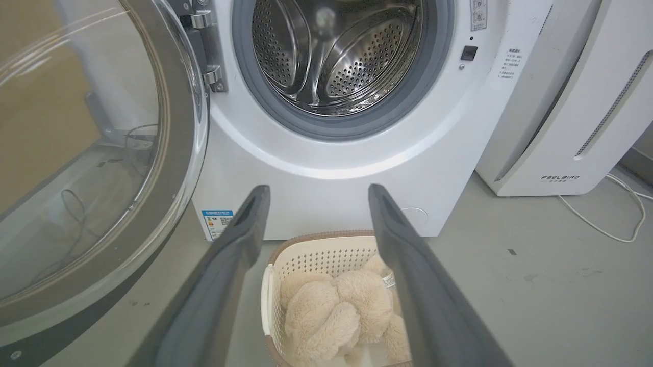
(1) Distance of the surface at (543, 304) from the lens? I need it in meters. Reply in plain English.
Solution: The depth of the surface at (543, 304) is 0.565 meters.
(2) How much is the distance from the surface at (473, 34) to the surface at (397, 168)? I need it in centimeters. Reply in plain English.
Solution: The 3D distance between the surface at (473, 34) and the surface at (397, 168) comes to 26.4 centimeters.
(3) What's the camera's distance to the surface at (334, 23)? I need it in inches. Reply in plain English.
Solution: Along the camera's viewing axis, the surface at (334, 23) is 27.2 inches out.
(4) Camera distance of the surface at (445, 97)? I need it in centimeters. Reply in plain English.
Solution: In this image, the depth of the surface at (445, 97) is roughly 44.8 centimeters.
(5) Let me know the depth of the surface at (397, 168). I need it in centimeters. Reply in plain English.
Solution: The distance from the camera to the surface at (397, 168) is 52.0 centimeters.
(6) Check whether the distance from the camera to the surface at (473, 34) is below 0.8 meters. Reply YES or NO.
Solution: YES
